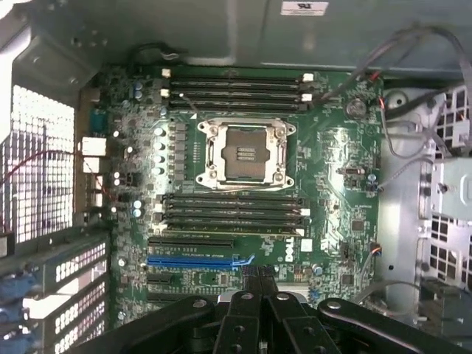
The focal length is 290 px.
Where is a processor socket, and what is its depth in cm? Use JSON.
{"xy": [246, 149], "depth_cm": 30.9}
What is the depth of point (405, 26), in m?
0.217
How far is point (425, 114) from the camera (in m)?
0.328
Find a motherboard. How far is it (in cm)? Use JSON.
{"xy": [237, 172], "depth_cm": 30.9}
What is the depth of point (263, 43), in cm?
25.9
